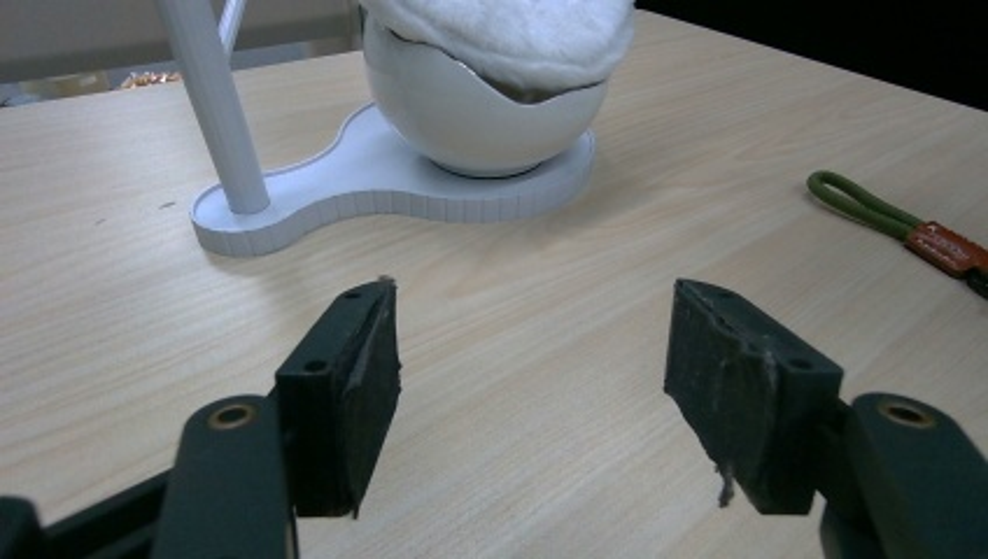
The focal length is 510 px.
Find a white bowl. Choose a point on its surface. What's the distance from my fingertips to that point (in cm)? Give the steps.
Where the fingertips would meet: pixel (536, 313), depth ≈ 11.4 cm
White bowl: pixel (485, 110), depth ≈ 23.3 cm
Forward = object depth − fingertip depth = 23.3 − 11.4 = 11.9 cm
Right of the fingertips ≈ -1.3 cm
Down from the fingertips ≈ -8.6 cm
Straight-line distance = √(forward² + right² + down²) = √(11.9² + (-1.3)² + (-8.6)²) = 14.7 cm
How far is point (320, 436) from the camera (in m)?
0.07
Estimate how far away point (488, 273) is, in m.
0.25
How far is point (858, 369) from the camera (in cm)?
20.9
